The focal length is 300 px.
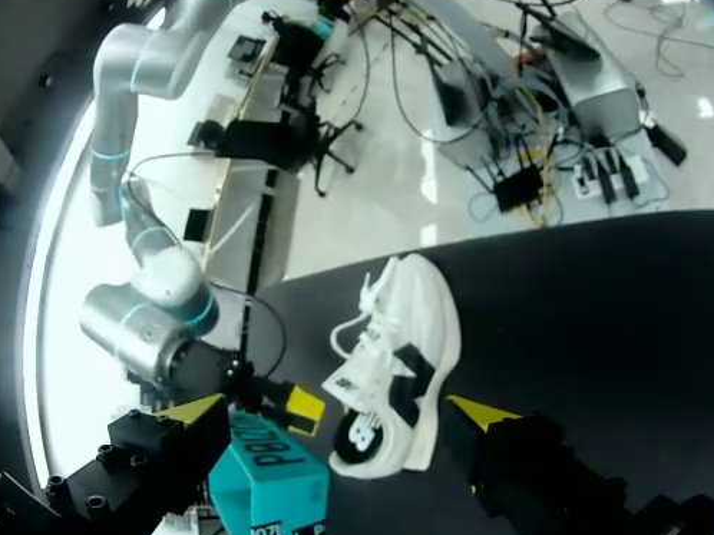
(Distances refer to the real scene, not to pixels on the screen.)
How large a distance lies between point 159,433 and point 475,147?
1.123m

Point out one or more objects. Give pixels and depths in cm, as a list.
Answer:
- shoe (403, 350): 33.1 cm

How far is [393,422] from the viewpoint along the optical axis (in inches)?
11.70

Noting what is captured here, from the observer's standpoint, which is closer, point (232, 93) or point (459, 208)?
point (459, 208)

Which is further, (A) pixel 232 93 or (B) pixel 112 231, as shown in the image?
(A) pixel 232 93

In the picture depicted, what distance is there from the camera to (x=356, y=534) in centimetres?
37.8

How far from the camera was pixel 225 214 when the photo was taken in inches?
124.21

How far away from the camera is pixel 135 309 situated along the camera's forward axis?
316mm

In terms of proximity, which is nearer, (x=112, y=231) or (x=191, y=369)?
(x=191, y=369)

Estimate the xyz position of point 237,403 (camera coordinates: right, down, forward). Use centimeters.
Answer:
(-13.8, 15.8, 30.7)

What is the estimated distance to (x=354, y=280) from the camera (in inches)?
21.56

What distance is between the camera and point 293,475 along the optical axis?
43.5 cm

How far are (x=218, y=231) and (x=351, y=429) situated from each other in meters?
3.197

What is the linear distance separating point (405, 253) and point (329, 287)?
21.1cm

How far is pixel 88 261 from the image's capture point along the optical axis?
6.987 ft

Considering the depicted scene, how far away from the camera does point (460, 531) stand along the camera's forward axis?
0.826 feet

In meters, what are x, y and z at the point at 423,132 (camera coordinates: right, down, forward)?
(0.389, -0.775, 1.593)

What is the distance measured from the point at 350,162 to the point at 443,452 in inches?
83.80
